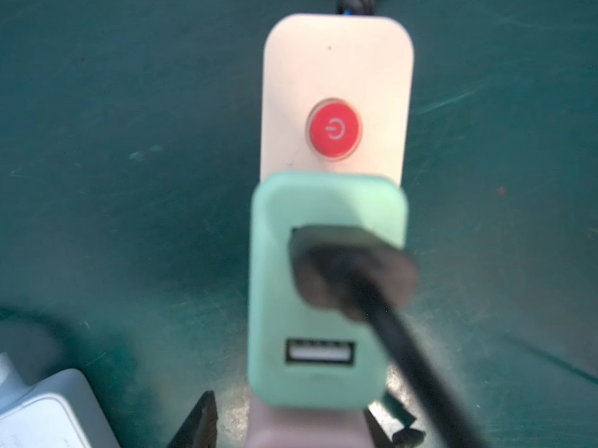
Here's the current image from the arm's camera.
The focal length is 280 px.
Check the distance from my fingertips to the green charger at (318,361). 54 millimeters.
